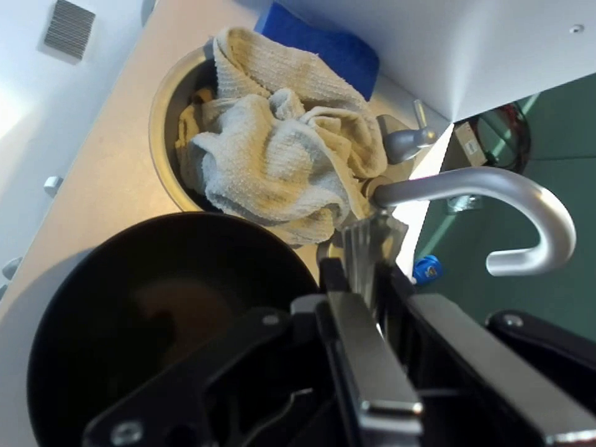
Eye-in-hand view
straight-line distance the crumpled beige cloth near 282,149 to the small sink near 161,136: 91 millimeters.
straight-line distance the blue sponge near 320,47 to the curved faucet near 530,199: 201 millimeters.
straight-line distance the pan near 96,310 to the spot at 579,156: 1665 millimeters.
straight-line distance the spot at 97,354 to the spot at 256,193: 147 millimeters.
